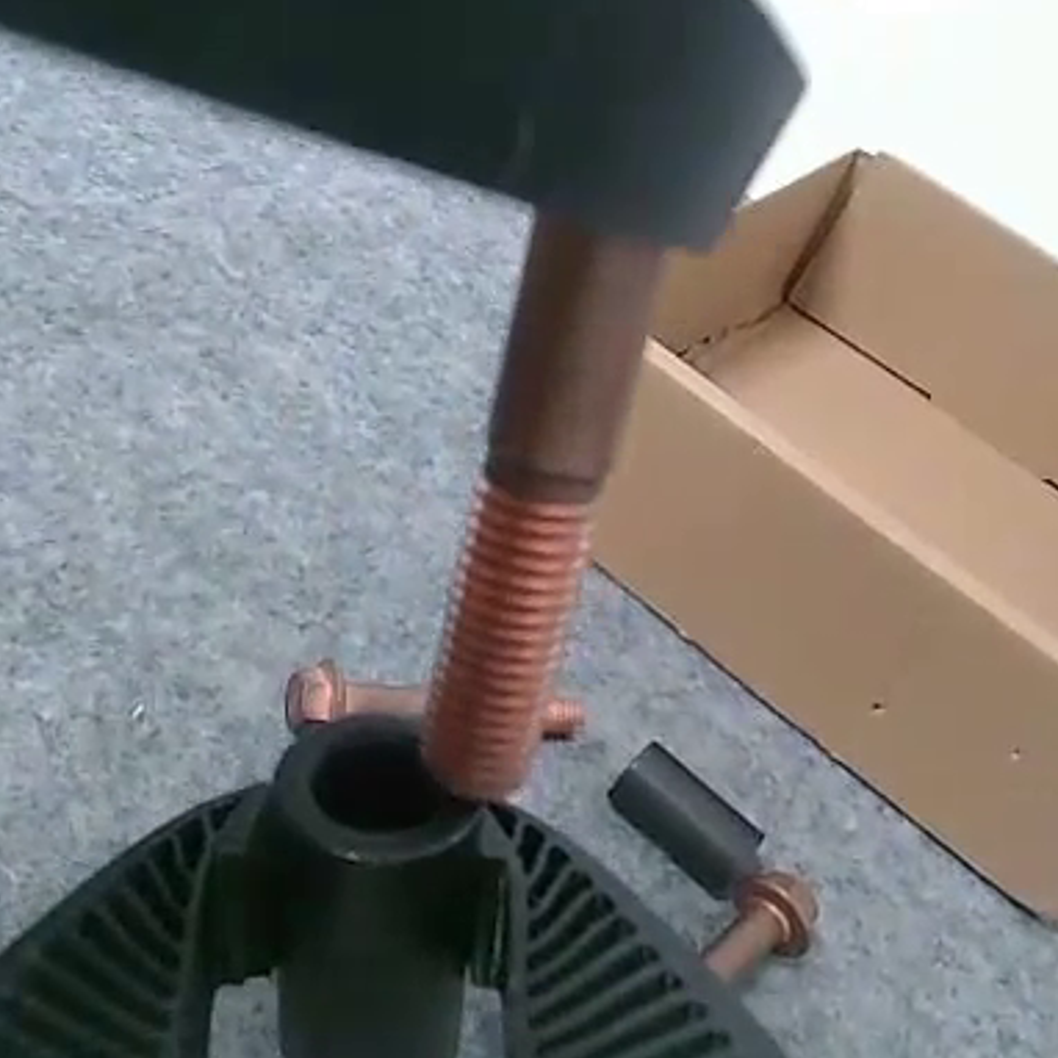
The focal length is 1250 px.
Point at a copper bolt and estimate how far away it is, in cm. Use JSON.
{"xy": [774, 901], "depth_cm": 28.0}
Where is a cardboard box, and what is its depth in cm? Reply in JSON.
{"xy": [979, 522], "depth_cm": 42.0}
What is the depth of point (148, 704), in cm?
28.3
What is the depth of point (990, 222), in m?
0.421
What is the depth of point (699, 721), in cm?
32.7
